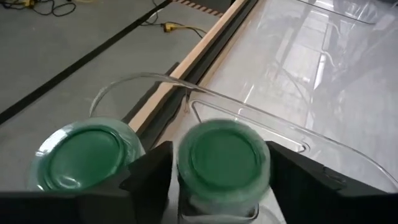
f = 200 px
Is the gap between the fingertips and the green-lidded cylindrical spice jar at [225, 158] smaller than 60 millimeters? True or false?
True.
